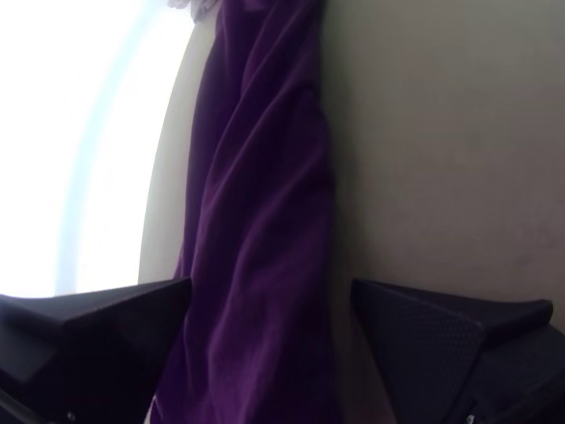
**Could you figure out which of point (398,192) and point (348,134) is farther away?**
The farther one is point (348,134).

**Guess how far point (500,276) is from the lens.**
Its depth is about 2.7 in.

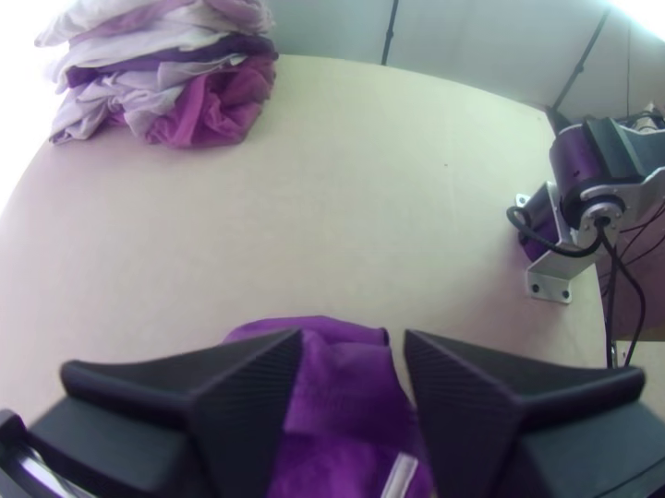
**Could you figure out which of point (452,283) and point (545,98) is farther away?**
The farther one is point (545,98).

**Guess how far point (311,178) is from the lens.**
Its depth is about 11.4 in.

